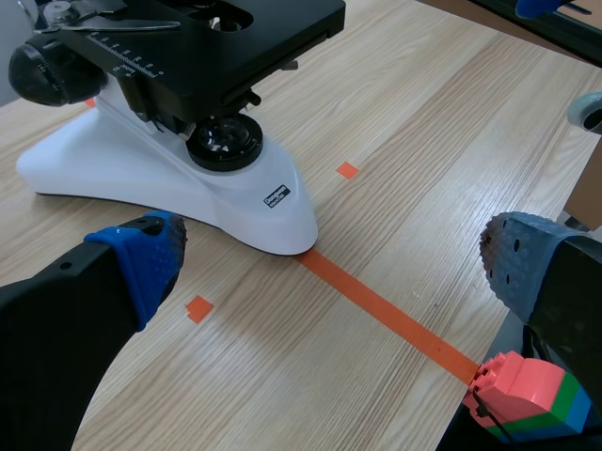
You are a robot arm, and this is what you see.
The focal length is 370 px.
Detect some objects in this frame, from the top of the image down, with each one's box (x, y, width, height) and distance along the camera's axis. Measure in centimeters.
white and black microscope: [0, 0, 345, 255], 19.9 cm
orange tape: [337, 162, 21, 17], 41.4 cm
orange tape: [297, 250, 182, 135], 30.5 cm
orange tape: [186, 296, 27, 28], 31.5 cm
colorful toy block: [463, 352, 128, 90], 27.5 cm

